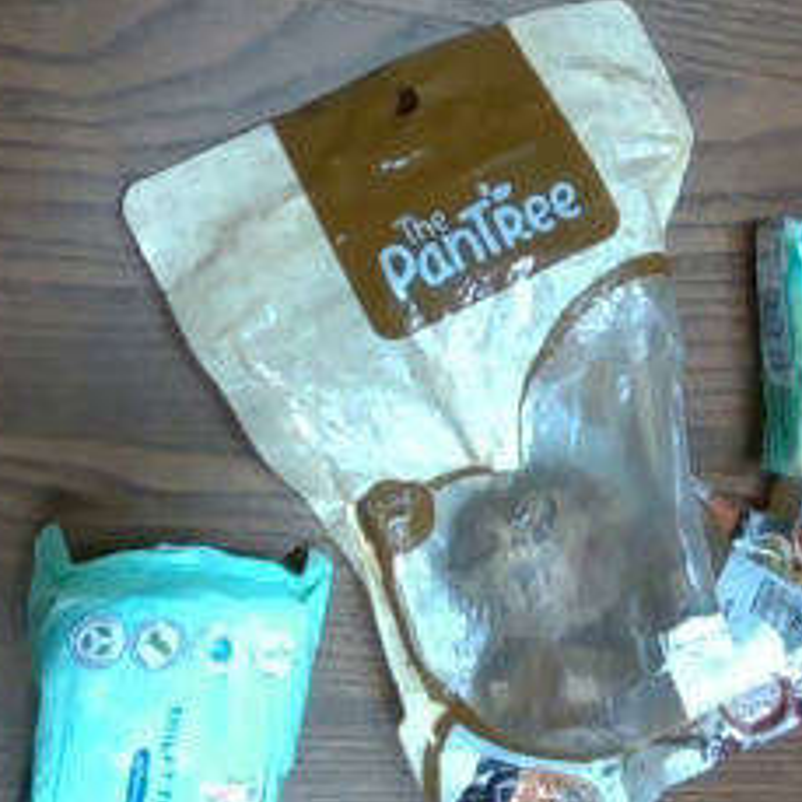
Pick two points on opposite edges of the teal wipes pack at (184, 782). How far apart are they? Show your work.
Physical size: about 6.4 cm
Endpoints: (36, 761), (279, 796)
Apparent size = sqrt((279 - 36)^2 + (796 - 761)^2) = 246 px
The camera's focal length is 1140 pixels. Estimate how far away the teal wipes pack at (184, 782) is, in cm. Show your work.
Depth = focal length * physical size / apparent size = 1140 * 6.4 / 246 = 29.7 cm
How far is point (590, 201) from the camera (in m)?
0.289
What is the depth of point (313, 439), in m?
0.301
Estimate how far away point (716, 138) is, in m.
0.338
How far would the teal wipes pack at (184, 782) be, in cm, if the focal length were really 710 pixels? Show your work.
Depth = focal length * physical size / apparent size = 710 * 6.4 / 246 = 18.5 cm
